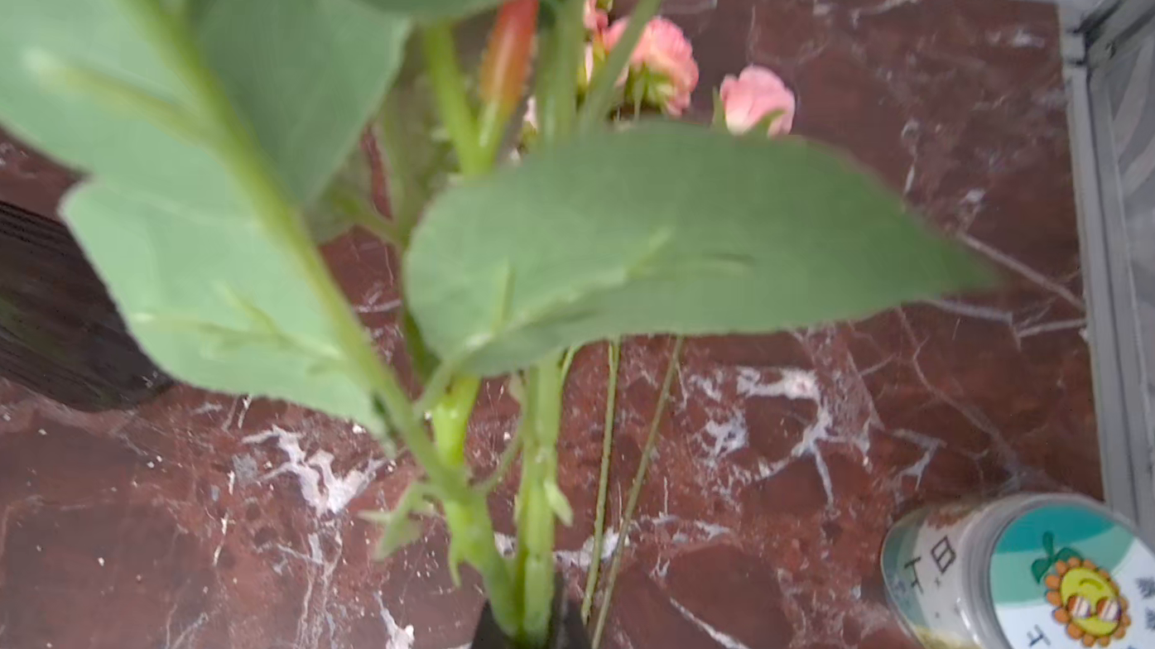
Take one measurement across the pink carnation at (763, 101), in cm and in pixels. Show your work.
True span ≈ 5.0 cm
Edge pixels: (720, 97), (795, 104)
Apparent span = sqrt((795 - 720)^2 + (104 - 97)^2) = 75 px
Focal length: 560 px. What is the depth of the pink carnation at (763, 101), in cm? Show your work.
Depth = focal length * true span / apparent span = 560 * 5.0 / 75 = 37.3 cm
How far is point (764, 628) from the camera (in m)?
0.321
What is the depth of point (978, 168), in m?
0.402
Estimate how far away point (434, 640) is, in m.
0.329
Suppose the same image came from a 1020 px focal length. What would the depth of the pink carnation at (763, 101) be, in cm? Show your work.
Depth = focal length * true span / apparent span = 1020 * 5.0 / 75 = 68.0 cm
